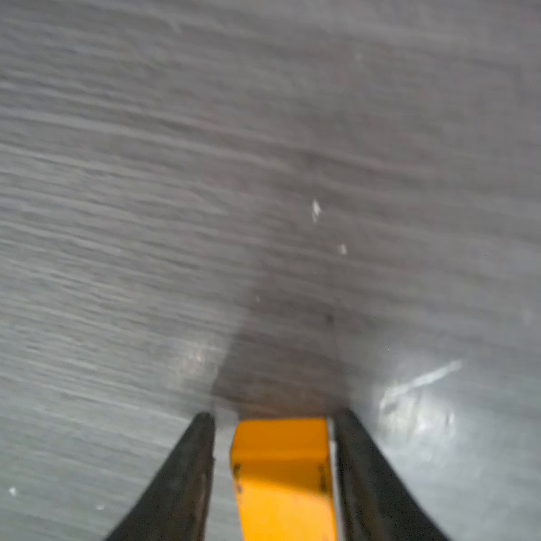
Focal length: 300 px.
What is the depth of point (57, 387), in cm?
10.4
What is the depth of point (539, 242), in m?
0.08
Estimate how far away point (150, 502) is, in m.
0.06
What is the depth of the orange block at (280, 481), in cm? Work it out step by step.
Physical span: about 2.7 cm
Opposite edges: (234, 484), (331, 478)
Apparent span = sqrt((331 - 234)^2 + (484 - 478)^2) = 97 px
Depth = focal length * physical span / apparent span = 300 * 2.7 / 97 = 8.4 cm
